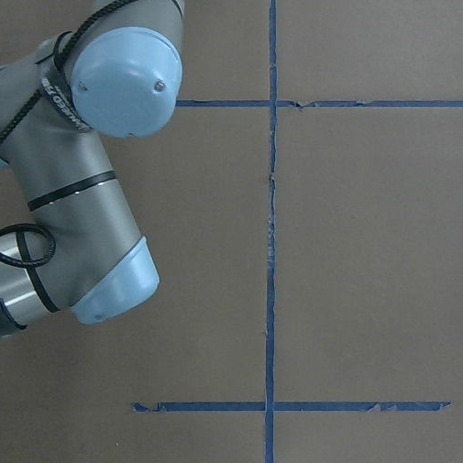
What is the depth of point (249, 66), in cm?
92.0
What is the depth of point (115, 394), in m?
0.760
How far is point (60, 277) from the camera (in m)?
0.507
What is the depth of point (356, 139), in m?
0.883
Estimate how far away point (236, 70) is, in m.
0.917
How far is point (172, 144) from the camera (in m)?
0.875
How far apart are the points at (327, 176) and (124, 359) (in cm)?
34.6
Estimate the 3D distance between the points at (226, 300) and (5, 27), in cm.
52.0
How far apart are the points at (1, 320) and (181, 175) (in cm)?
38.1
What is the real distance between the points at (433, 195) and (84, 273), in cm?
49.5
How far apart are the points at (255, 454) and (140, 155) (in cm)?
40.5
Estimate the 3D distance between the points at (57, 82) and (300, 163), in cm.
42.0
